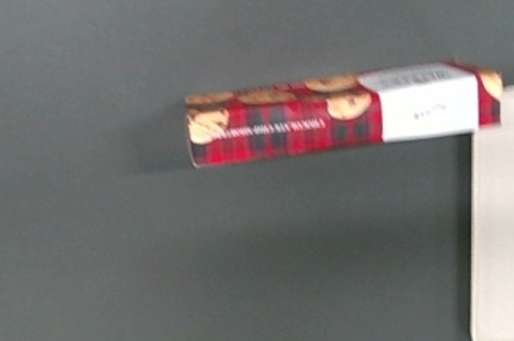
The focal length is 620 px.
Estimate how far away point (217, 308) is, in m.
0.587
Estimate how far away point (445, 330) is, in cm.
58.9
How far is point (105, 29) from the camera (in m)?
0.526
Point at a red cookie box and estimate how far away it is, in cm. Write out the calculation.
Position in the image: (430, 100)
Edge pixels: (189, 131), (502, 90)
Apparent size = √((502 - 189)² + (131 - 90)²) = 316 px
Real size ≈ 23.5 cm
Distance from the camera = focal length × real size / apparent size = 620 × 23.5 / 316 = 46.1 cm
